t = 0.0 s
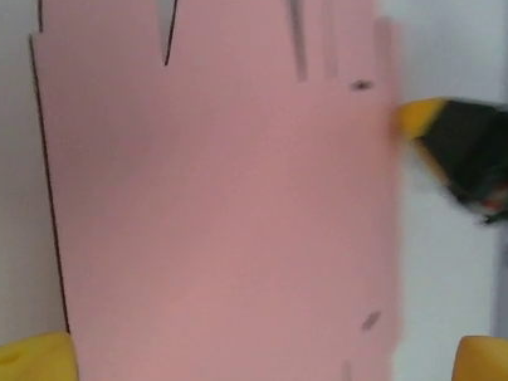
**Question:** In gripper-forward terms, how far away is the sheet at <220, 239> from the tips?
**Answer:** 12.2 centimeters

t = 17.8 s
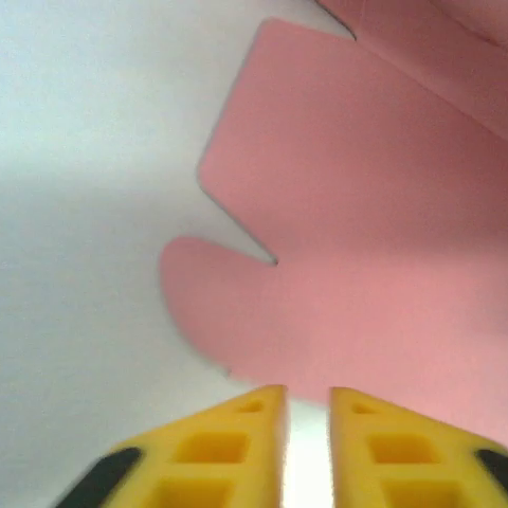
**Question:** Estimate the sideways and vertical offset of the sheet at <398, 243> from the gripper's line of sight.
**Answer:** Right 3.2 centimeters and up 0.5 centimeters

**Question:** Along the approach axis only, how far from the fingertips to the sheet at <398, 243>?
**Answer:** 7.8 centimeters

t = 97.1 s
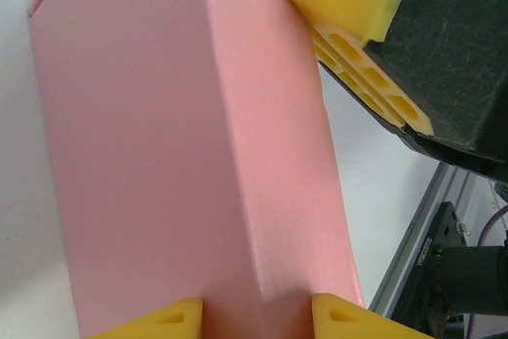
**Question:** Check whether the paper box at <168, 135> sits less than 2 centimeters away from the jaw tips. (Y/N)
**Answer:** N

